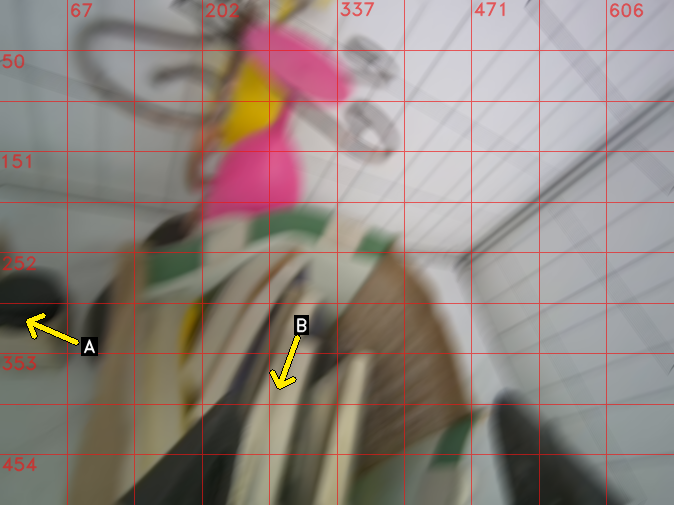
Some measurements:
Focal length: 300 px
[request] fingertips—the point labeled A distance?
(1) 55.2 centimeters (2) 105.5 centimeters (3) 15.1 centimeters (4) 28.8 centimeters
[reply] 4
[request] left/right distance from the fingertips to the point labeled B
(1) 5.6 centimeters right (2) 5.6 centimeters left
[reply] 2
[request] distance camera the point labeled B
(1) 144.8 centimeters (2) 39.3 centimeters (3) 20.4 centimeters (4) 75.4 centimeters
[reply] 3
